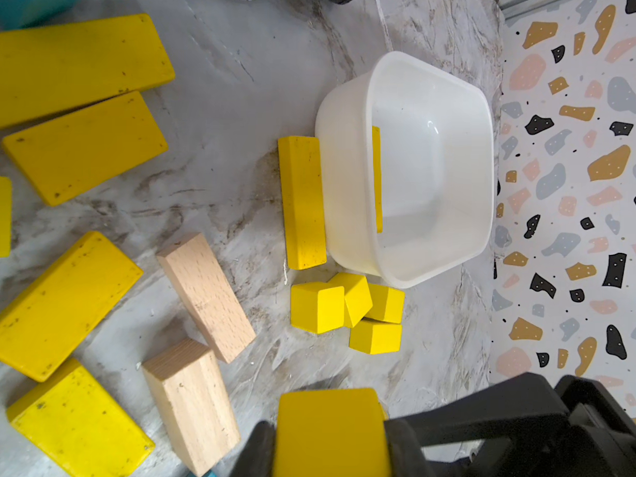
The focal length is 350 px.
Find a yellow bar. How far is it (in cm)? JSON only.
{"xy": [300, 199], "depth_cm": 25.1}
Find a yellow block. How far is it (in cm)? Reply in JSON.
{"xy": [328, 434], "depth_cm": 8.8}
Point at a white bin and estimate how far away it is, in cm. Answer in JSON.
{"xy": [433, 79], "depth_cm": 30.1}
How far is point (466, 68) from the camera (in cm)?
49.9
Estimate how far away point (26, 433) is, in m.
0.145
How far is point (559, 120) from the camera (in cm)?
60.9
